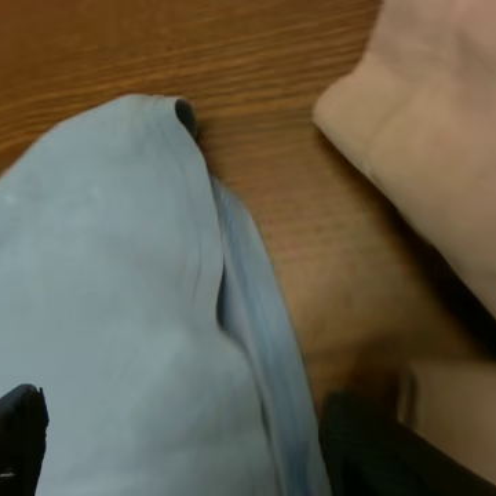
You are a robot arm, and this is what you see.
Which half of the picture would contain the part of the blue fabric @ (40, 281), right or left, after a flip that keeps the left and right edges where they are?
Answer: Left.
If this photo were flipped horizontally, which side would the tan cloth @ (476, 112) be on, right or left?
Answer: Left.
